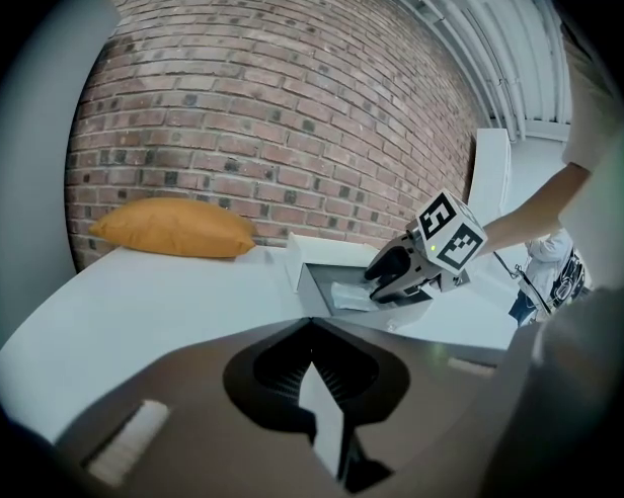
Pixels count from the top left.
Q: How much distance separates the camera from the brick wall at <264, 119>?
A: about 35.1 centimetres
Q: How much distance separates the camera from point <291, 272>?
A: about 32.1 centimetres
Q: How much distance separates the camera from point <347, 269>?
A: about 31.8 centimetres
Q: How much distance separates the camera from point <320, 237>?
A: about 56.5 centimetres
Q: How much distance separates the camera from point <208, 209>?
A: about 28.7 centimetres
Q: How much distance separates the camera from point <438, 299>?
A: about 39.1 centimetres
